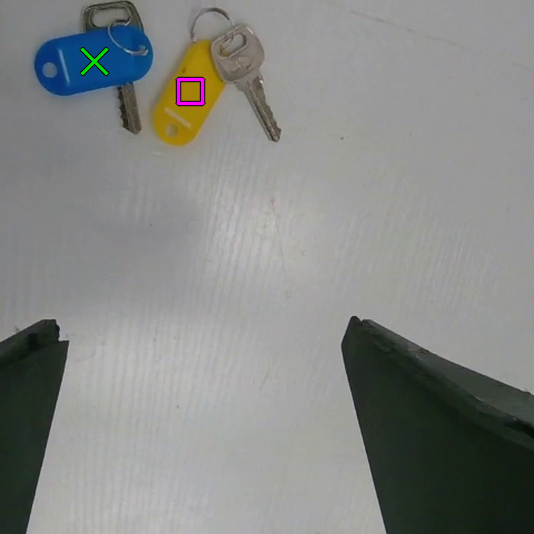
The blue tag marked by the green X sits 0.128 m from the gripper's fingertips.
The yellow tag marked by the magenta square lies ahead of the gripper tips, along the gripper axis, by 0.124 m.
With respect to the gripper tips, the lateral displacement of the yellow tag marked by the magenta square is 0.010 m to the left.
